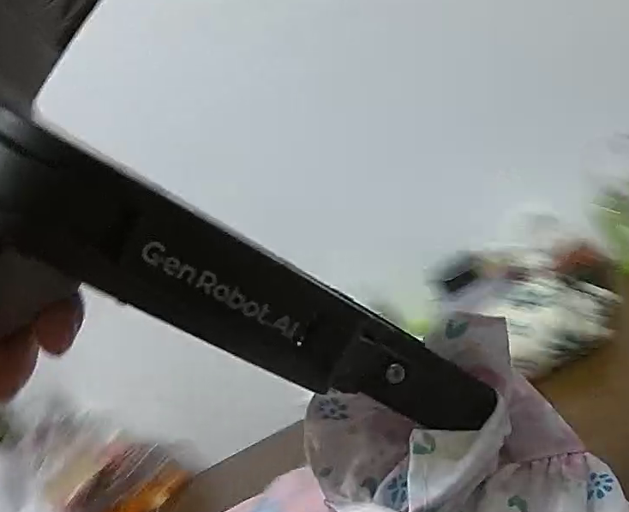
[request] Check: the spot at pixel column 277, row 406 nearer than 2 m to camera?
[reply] yep
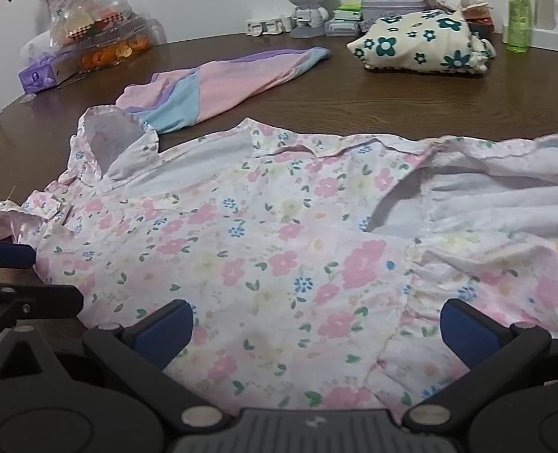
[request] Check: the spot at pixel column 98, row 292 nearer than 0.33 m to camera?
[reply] yep
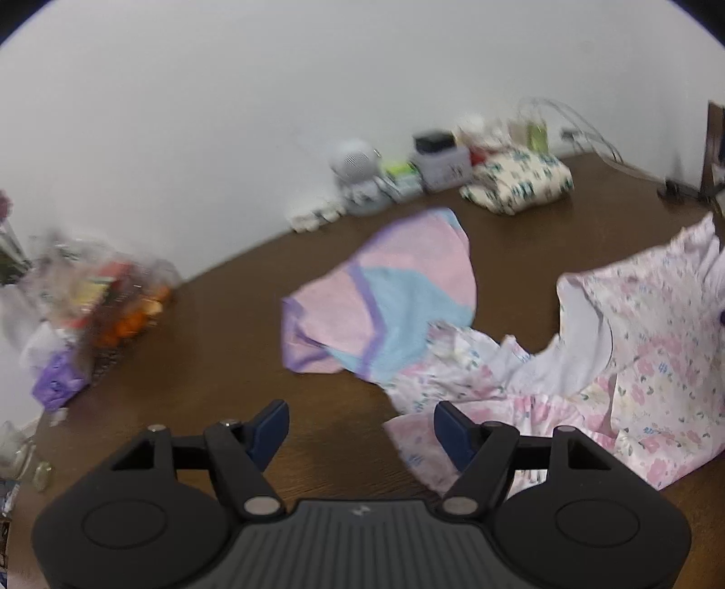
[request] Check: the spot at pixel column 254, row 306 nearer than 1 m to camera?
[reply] yep
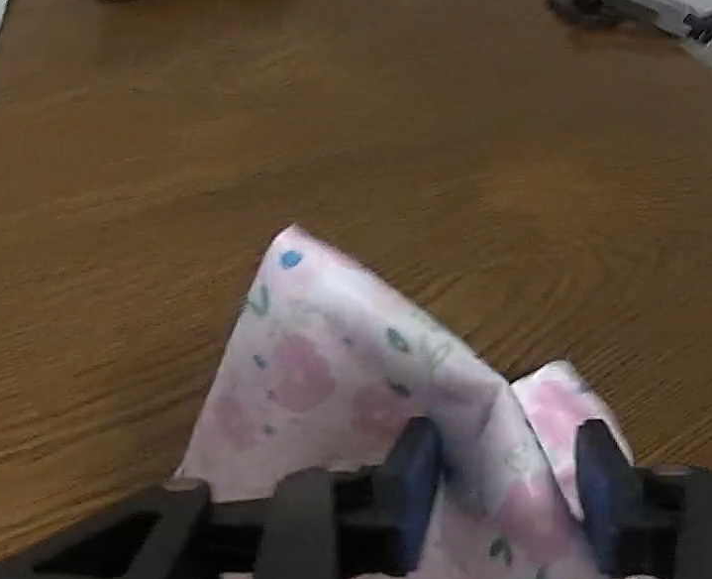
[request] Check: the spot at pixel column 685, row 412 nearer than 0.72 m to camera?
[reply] yep
